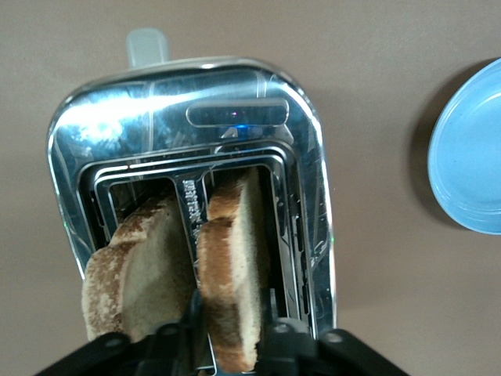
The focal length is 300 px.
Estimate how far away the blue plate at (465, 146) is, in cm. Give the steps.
Actual span: about 15.9 cm
Edges: (464, 84), (464, 225)
Span in the image = 225 - 84 = 141 px
Distance from the camera = focal length * actual span / span in the image = 300 * 15.9 / 141 = 33.8 cm
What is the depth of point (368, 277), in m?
0.389
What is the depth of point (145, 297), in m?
0.156
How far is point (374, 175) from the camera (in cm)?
34.9
